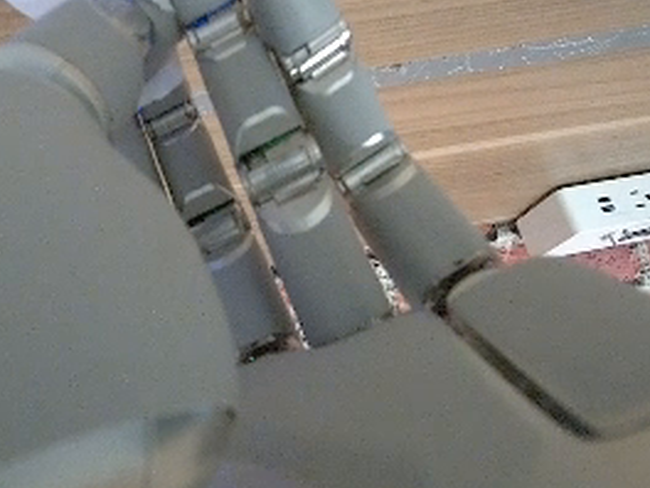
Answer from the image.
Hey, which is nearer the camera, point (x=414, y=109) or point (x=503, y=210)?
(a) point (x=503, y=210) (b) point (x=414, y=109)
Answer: b
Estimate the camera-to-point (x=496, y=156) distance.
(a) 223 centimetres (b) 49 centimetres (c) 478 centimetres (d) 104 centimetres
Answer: b
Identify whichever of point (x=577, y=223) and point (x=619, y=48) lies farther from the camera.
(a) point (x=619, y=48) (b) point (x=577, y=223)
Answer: b
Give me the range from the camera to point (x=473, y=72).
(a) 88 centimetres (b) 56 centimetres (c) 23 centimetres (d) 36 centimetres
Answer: d
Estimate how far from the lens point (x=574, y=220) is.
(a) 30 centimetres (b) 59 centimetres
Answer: b
